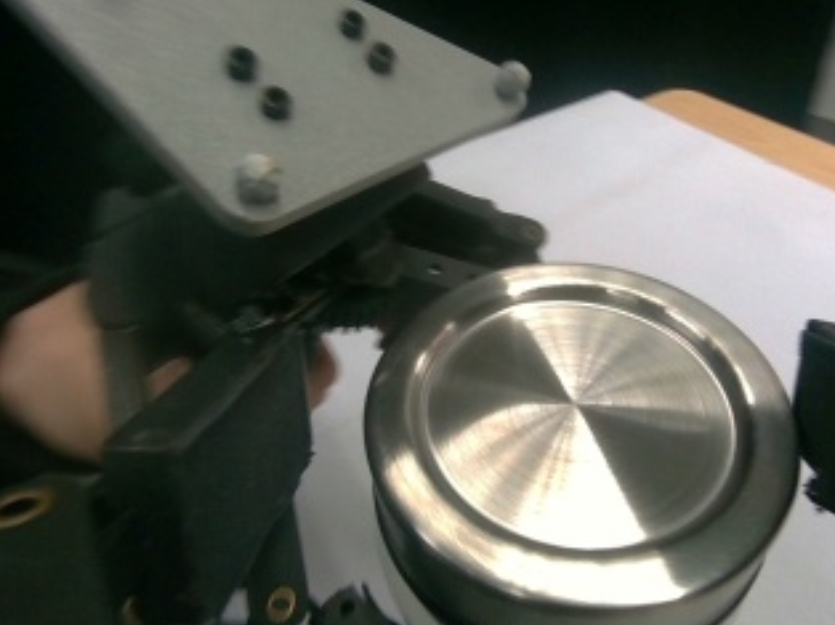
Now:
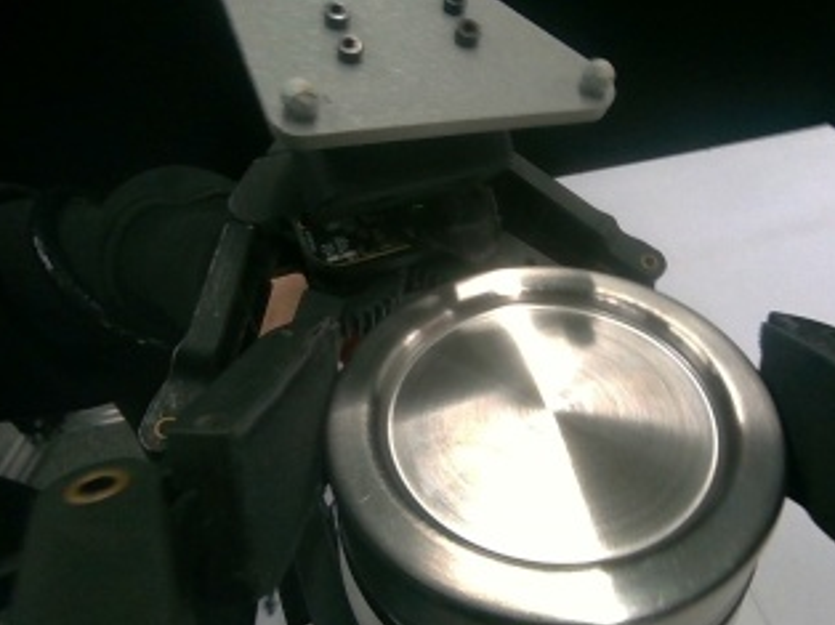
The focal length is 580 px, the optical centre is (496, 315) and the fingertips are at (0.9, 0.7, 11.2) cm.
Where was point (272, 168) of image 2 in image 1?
[119, 251]
